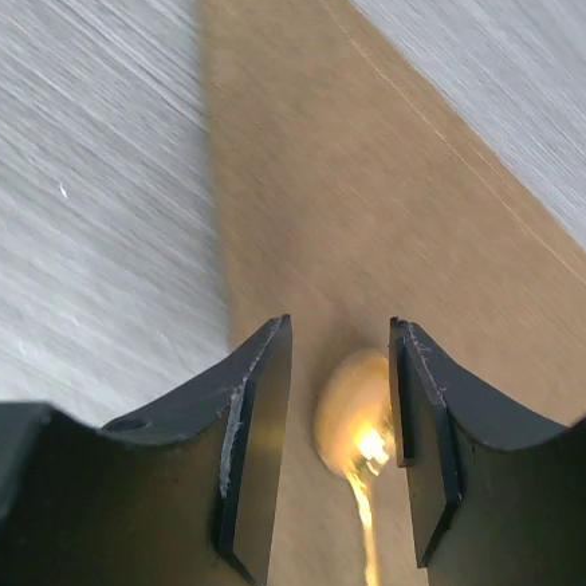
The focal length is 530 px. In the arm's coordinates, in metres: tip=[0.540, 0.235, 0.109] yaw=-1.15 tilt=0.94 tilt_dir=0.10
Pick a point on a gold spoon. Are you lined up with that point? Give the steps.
Gold spoon: pixel (354, 433)
Going straight down, the gripper lands at: (270, 313)
Error right in the image ≈ 0.033 m
Error up in the image ≈ -0.051 m
Image right, in the arm's axes = (cos(yaw), sin(yaw)) = (cos(-1.15), sin(-1.15)) = (0.408, -0.913)
Image up, in the arm's axes = (-sin(yaw), cos(yaw)) = (0.913, 0.408)
Move = error right · image right + error up · image up = 0.033 · (0.408, -0.913) + (-0.051) · (0.913, 0.408) = (-0.033, -0.051) m
Goal = tip + move = (0.540, 0.235) + (-0.033, -0.051) = (0.507, 0.184) m
Length of the move = √((-0.033)² + (-0.051)²) = 0.061 m
Lined up (within 0.02 m)? 0.061 ≥ 0.02, so no
